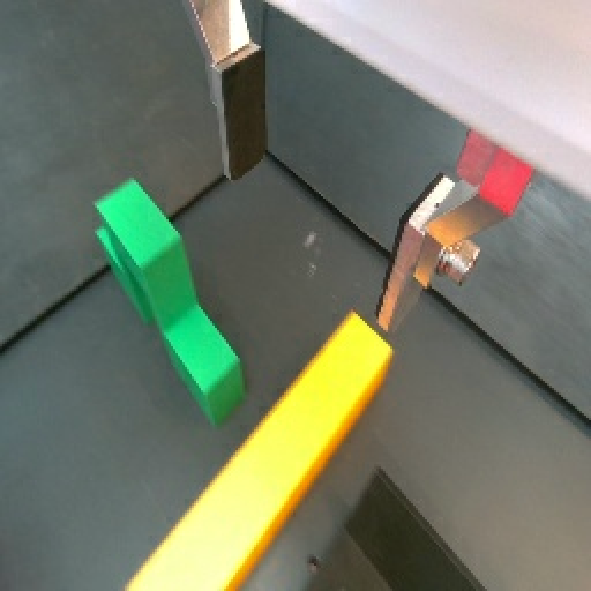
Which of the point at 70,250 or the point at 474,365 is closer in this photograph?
the point at 474,365

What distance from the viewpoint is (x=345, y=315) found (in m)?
0.33

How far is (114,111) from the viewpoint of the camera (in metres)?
0.34

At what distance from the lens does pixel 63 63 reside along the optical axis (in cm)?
31.4

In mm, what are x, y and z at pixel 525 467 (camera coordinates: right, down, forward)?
(174, 93, 263)

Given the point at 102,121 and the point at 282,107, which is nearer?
the point at 102,121

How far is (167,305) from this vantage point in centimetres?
25.4

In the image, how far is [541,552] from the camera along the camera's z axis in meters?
0.24

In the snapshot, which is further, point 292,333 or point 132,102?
point 132,102

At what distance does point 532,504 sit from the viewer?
0.25m

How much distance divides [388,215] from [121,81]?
10.82 inches

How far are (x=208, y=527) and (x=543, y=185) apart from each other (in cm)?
30.6

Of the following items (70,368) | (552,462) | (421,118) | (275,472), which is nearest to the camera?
(275,472)

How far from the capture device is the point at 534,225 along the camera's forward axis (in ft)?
0.94

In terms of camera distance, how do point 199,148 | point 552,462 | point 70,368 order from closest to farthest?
point 552,462 → point 70,368 → point 199,148

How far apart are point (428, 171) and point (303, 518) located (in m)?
0.24

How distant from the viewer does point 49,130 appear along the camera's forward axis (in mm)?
311

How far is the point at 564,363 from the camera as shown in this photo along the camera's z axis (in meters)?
0.28

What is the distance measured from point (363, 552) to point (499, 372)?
6.45 inches

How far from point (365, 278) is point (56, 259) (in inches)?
11.11

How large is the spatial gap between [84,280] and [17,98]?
0.406 feet

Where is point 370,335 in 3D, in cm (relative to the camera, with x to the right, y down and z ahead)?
(6.2, 2.1, 27.2)

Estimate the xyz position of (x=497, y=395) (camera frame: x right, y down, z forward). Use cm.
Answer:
(16.9, 5.9, 28.9)
